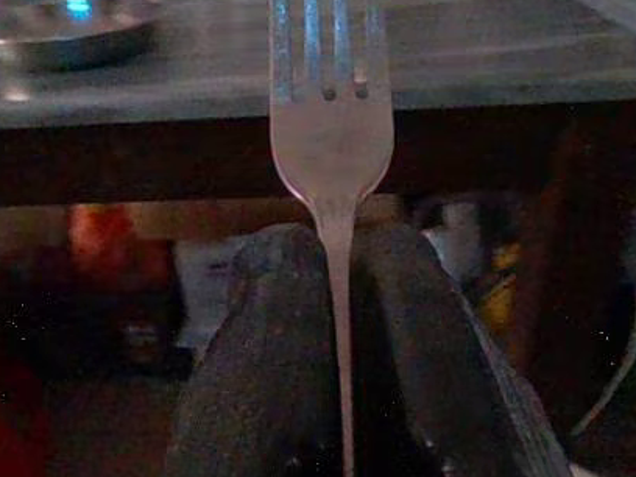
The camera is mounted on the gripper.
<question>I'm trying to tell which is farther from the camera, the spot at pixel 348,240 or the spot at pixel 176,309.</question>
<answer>the spot at pixel 176,309</answer>
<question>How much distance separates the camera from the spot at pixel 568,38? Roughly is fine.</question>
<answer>0.46 m</answer>
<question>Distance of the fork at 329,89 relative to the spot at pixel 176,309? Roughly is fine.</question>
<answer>1.05 m</answer>
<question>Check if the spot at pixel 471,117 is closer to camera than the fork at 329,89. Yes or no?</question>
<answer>no</answer>
